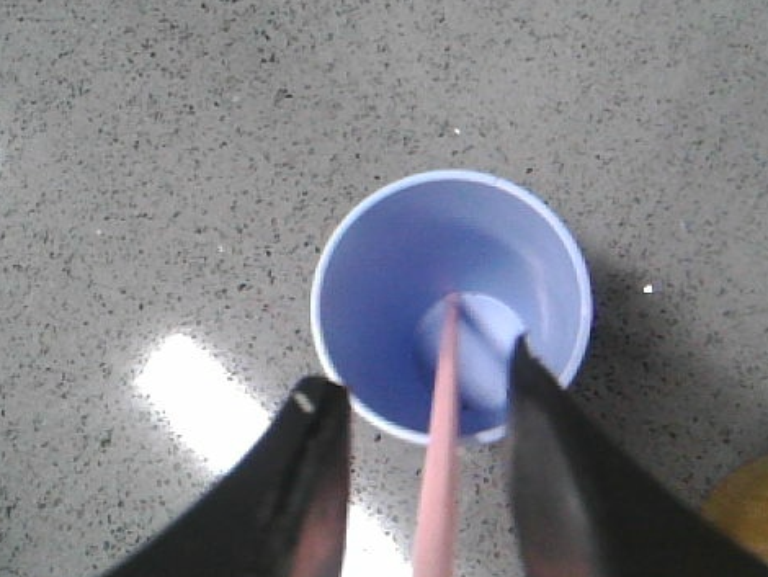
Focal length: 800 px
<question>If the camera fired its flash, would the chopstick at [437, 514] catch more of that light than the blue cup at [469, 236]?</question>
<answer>yes</answer>
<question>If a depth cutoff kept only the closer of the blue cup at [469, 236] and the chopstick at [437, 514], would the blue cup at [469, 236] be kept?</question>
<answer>no</answer>
